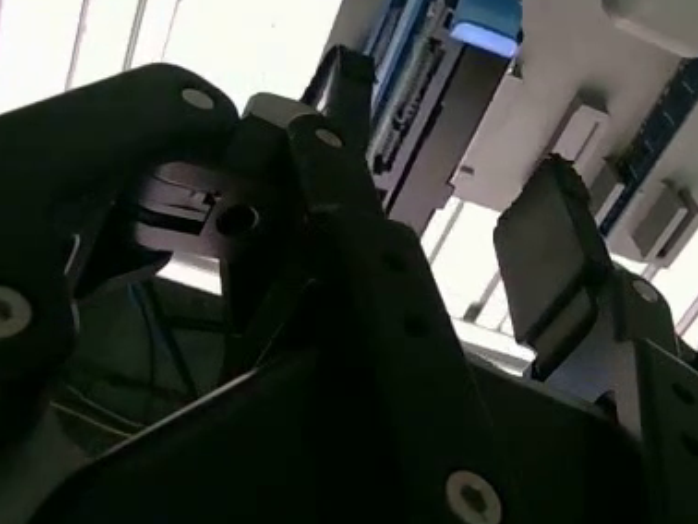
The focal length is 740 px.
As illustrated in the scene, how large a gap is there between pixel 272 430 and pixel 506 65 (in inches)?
5.24

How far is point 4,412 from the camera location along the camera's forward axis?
0.063m

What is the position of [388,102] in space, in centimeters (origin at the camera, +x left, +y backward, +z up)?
(-1.1, -20.2, 4.5)

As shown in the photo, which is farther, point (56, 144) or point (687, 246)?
point (687, 246)

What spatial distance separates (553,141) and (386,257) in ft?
0.922

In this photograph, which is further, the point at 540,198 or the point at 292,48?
the point at 292,48

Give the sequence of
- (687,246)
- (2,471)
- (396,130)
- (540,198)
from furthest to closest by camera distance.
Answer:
(687,246)
(396,130)
(540,198)
(2,471)

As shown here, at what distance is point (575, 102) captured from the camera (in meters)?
0.334

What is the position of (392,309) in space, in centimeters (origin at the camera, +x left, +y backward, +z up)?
(-0.5, -8.2, -0.5)

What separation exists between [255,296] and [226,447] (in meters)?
0.041

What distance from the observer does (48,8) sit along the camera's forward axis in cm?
33.9

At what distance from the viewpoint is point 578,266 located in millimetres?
123

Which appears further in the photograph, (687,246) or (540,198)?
(687,246)

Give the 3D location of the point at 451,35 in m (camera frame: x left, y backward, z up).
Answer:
(-0.024, -0.168, 0.054)

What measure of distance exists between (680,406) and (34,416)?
72mm

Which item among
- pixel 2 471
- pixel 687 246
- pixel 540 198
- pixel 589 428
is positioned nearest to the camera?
pixel 2 471

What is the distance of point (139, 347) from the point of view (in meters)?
1.497

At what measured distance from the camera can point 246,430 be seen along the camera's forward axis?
0.073m

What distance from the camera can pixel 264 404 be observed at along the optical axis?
0.076m

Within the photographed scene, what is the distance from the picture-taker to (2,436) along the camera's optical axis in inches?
2.57

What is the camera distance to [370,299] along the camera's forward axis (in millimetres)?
82

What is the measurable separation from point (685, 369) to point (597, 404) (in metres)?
0.014

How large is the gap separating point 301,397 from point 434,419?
1.5 cm
